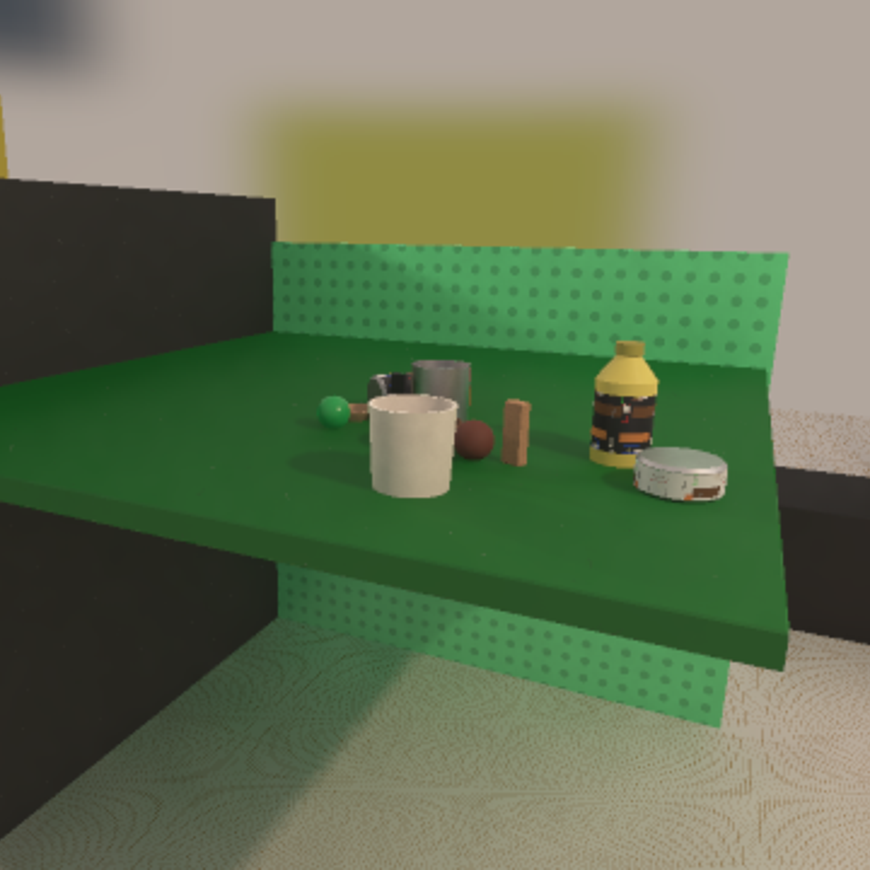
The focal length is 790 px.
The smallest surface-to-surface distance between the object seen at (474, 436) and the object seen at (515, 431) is 0.9 centimeters.
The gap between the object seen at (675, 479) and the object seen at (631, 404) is 3.8 centimeters.
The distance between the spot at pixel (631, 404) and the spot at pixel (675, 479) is 12.6 centimeters.
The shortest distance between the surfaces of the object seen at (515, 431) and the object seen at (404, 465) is 6.7 centimeters.
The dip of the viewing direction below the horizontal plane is 14 degrees.
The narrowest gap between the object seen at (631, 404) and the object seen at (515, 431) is 8.1 centimeters.
